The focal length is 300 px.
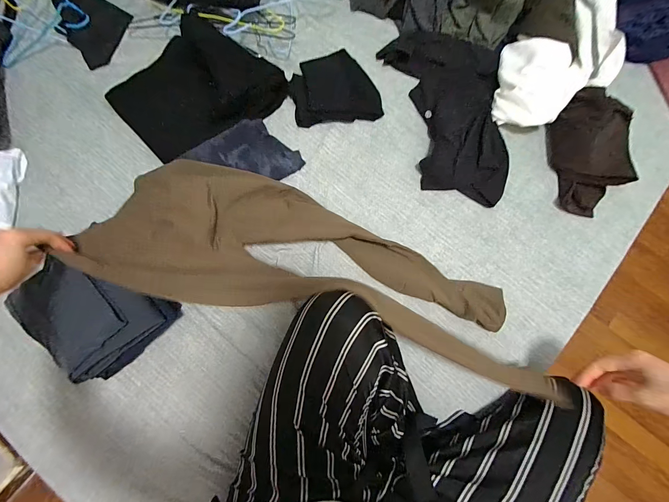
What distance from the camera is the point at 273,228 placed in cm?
58.1

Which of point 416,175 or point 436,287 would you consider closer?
point 436,287

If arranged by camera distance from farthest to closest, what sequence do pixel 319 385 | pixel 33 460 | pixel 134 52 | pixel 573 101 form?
pixel 134 52
pixel 573 101
pixel 33 460
pixel 319 385

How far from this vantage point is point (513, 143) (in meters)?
0.638

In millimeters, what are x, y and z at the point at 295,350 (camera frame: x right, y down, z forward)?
(-54, 140, 421)

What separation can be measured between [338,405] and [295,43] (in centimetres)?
75.0

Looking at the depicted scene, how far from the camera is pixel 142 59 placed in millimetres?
704

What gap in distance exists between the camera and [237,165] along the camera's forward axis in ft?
1.942

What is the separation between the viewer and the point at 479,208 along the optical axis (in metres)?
0.606

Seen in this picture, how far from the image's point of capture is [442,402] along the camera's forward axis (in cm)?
54.8

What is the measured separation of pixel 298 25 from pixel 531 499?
98.0 centimetres

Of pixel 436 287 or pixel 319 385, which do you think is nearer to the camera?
pixel 319 385

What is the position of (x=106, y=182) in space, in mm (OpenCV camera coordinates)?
(-473, -143, 626)

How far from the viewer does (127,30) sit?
709mm

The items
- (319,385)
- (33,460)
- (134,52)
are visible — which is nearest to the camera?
(319,385)

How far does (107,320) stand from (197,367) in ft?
0.555

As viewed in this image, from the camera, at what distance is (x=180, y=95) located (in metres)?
0.591

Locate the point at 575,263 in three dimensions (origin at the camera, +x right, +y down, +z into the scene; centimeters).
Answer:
(46.6, 2.5, 58.4)

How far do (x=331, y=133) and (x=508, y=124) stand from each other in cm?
38.2

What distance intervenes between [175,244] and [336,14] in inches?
25.89

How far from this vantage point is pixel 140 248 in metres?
0.506

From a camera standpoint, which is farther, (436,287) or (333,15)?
(333,15)

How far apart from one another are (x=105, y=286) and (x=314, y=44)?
66.1cm
